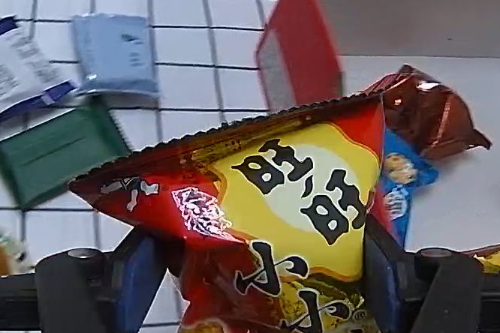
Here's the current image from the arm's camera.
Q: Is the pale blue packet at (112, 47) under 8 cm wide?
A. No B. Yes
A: B. Yes
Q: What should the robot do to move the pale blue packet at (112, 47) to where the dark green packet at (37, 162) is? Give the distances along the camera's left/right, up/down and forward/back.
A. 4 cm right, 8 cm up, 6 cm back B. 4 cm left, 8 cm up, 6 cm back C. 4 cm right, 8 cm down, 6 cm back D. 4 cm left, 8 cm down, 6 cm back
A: D. 4 cm left, 8 cm down, 6 cm back
